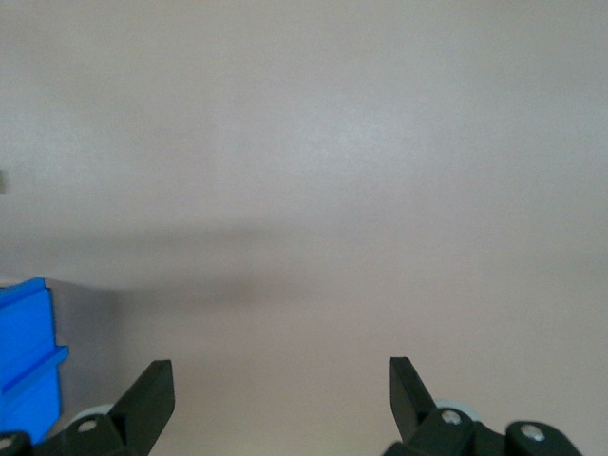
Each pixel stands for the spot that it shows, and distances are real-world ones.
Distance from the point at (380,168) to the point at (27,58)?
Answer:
Roughly 55.1 centimetres
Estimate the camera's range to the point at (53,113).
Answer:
Roughly 54.8 centimetres
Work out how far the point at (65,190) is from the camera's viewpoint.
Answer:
Roughly 56.6 centimetres
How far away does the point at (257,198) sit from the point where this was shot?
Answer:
Roughly 58.1 centimetres
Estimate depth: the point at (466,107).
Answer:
Roughly 57.2 centimetres
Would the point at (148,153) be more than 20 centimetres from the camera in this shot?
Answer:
Yes
